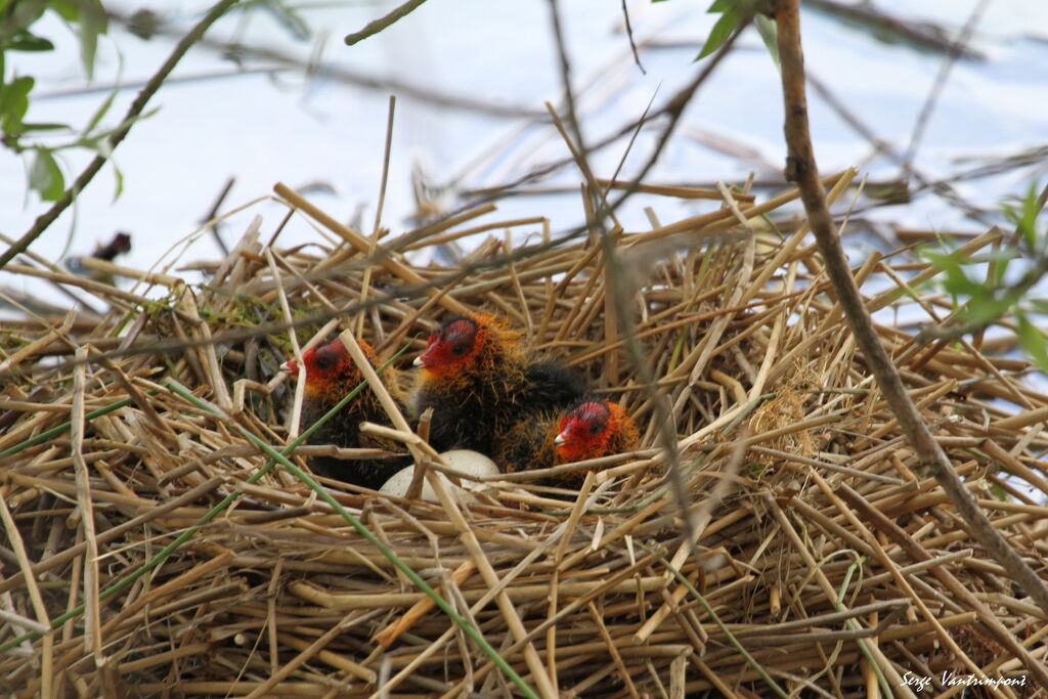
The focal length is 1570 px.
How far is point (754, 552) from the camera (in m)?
0.549
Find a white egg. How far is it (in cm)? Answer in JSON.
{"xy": [453, 463], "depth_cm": 64.2}
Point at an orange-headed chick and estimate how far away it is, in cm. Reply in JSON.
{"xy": [485, 383], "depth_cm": 69.8}
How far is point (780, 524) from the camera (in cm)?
54.7
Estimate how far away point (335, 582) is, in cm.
53.6
